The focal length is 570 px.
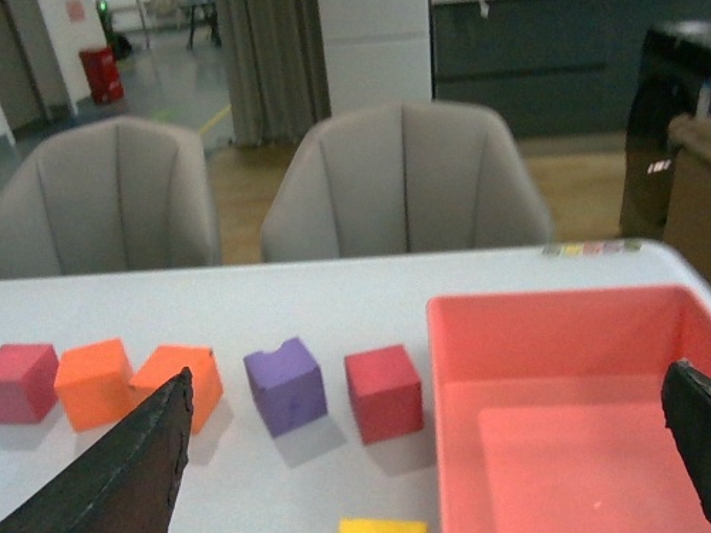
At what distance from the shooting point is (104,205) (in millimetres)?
989

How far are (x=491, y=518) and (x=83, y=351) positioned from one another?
42.2 centimetres

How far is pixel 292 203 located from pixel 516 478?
0.577 meters

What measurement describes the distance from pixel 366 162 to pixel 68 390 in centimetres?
58.6

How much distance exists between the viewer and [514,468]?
46.3cm

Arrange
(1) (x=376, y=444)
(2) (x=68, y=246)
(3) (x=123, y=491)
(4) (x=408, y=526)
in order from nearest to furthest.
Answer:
(3) (x=123, y=491) < (4) (x=408, y=526) < (1) (x=376, y=444) < (2) (x=68, y=246)

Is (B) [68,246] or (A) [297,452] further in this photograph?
(B) [68,246]

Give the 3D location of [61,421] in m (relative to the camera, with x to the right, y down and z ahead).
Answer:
(-0.294, 0.155, 0.568)

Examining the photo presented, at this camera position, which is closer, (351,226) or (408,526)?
(408,526)

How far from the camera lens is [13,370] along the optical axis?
56.2cm

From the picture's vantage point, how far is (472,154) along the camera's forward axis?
91.4 cm

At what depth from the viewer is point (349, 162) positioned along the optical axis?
956 millimetres

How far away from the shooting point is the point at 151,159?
95.7 centimetres

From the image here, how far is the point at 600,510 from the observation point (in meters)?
0.423

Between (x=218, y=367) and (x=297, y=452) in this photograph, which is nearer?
(x=297, y=452)

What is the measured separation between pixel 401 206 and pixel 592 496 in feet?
1.983

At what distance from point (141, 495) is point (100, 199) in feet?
3.314

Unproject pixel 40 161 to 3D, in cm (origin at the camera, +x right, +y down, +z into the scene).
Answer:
(-56.4, -18.9, 100.5)

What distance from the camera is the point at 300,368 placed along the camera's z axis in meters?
0.525

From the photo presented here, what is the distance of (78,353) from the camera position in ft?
1.894

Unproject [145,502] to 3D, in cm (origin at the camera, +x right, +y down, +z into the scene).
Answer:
(-3.0, 3.4, 8.2)

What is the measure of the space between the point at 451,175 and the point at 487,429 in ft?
1.703

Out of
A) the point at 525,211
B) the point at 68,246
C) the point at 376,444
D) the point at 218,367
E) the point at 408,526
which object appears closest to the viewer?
the point at 408,526
